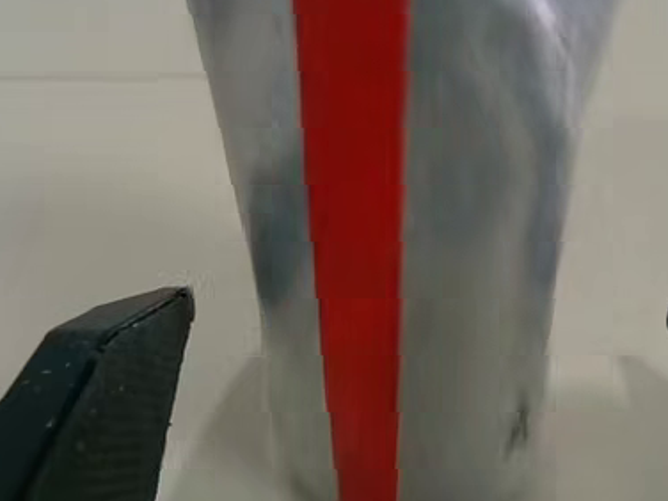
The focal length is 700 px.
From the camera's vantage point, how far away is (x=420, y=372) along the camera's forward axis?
3.56 inches

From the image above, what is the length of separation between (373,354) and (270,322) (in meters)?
0.015

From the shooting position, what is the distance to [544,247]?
3.43 inches

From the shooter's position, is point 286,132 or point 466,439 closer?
point 286,132

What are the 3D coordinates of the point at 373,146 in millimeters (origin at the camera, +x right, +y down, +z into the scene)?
(4, -10, 70)

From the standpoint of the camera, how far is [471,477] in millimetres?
105

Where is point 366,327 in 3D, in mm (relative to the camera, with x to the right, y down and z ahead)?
(4, 9, 82)

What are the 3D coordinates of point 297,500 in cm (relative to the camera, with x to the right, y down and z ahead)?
(-0.6, 4.1, 11.5)

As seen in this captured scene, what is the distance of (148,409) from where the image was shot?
3.28 inches

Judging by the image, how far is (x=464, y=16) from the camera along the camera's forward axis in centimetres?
6.4

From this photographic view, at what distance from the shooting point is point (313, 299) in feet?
0.272

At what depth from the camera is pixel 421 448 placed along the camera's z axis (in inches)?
3.93

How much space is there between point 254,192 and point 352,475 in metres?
0.049

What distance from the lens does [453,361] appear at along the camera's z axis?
3.59 inches

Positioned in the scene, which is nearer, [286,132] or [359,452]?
[286,132]

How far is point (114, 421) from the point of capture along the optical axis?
0.244 feet

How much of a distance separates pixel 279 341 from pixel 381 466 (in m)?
0.026

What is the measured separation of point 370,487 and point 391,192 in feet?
0.179

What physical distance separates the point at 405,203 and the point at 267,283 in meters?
0.024
